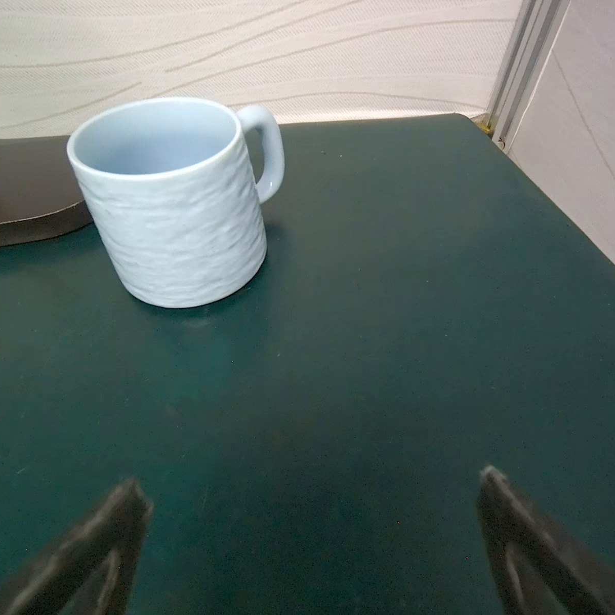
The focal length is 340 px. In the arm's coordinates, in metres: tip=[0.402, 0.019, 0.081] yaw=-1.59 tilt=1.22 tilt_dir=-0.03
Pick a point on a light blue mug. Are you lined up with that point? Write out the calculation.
Light blue mug: pixel (158, 157)
Spot straight below the gripper: (302, 552)
Offset right in the image ≈ -0.099 m
Offset up in the image ≈ 0.192 m
Image right, in the arm's axes = (cos(yaw), sin(yaw)) = (cos(-1.59), sin(-1.59)) = (-0.019, -1.000)
Image up, in the arm's axes = (-sin(yaw), cos(yaw)) = (1.000, -0.019)
Move = offset right × image right + offset up × image up = -0.099 × (-0.019, -1.000) + 0.192 × (1.000, -0.019) = (0.194, 0.095) m
Goal = tip + move = (0.402, 0.019) + (0.194, 0.095) = (0.596, 0.114) m
Distance to move = √(0.194² + 0.095²) = 0.216 m
Lined up (within 0.02 m)? 0.216 ≥ 0.02, so no
